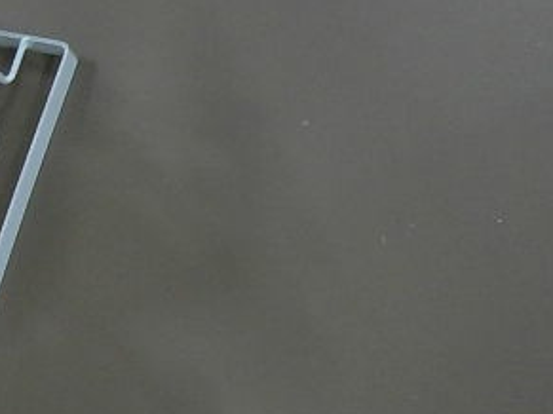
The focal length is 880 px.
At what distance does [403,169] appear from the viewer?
0.429 m

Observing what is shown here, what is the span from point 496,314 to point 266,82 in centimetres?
16.3

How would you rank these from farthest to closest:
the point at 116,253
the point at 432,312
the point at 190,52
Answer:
the point at 190,52
the point at 116,253
the point at 432,312

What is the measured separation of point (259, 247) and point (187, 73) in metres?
0.104

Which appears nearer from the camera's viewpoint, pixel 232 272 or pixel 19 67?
pixel 232 272

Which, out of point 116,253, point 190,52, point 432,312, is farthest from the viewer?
point 190,52

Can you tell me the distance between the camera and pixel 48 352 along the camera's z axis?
42.4 cm

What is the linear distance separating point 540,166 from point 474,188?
0.111 ft

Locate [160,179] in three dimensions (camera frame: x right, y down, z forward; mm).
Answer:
(-58, -14, 445)

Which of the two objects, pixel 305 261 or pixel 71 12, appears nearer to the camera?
pixel 305 261

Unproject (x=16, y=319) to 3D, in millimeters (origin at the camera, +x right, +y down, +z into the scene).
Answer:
(-126, 55, 432)

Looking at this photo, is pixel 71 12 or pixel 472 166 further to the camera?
pixel 71 12

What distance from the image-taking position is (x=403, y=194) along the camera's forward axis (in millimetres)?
425

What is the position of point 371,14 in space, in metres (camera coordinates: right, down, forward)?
(0.050, -0.101, 0.459)

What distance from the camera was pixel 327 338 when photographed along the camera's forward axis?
40.8 centimetres

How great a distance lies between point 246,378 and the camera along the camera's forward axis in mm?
407

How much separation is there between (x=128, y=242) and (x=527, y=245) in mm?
191

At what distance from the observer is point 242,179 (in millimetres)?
439

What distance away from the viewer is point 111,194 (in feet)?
1.463

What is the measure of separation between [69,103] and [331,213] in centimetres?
15.2

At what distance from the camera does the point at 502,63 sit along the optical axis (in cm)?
44.0

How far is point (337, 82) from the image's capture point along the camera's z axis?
449mm

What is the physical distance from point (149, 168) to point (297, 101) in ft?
0.270
